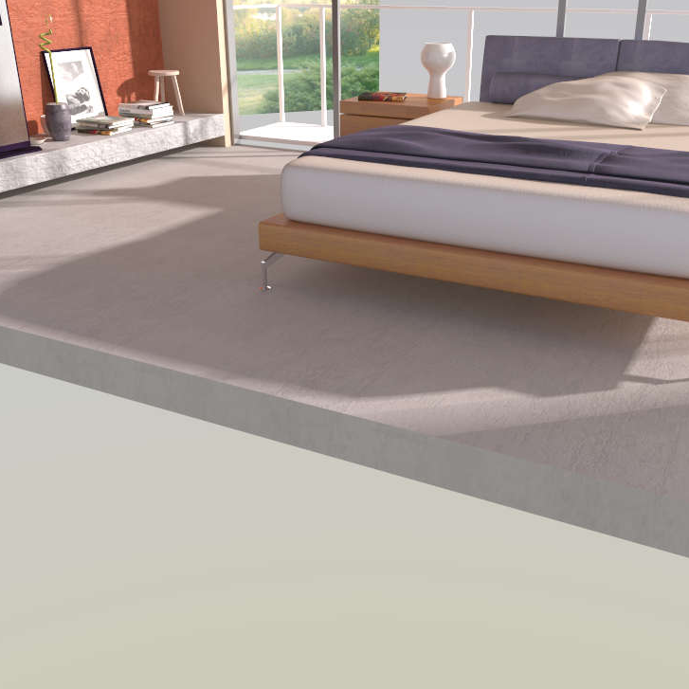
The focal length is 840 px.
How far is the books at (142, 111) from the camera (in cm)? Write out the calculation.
Opposite edges: (118, 113), (173, 109)
Actual size ≈ 41.2 cm
Apparent size = √((173 - 118)² + (113 - 109)²) = 55 px
Distance from the camera = focal length × actual size / apparent size = 840 × 41.2 / 55 = 629.2 cm
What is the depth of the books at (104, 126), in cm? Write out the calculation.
Opposite edges: (75, 126), (133, 124)
Actual size ≈ 41.4 cm
Apparent size = √((133 - 75)² + (126 - 124)²) = 58 px
Distance from the camera = focal length × actual size / apparent size = 840 × 41.4 / 58 = 599.6 cm
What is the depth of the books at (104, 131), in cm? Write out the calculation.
Opposite edges: (76, 130), (131, 130)
Actual size ≈ 39.9 cm
Apparent size = 131 - 76 = 55 px
Distance from the camera = focal length × actual size / apparent size = 840 × 39.9 / 55 = 609.4 cm
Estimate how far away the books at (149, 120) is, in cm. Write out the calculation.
Opposite edges: (130, 118), (174, 117)
Actual size ≈ 32.7 cm
Apparent size = √((174 - 130)² + (118 - 117)²) = 44 px
Distance from the camera = focal length × actual size / apparent size = 840 × 32.7 / 44 = 624.3 cm
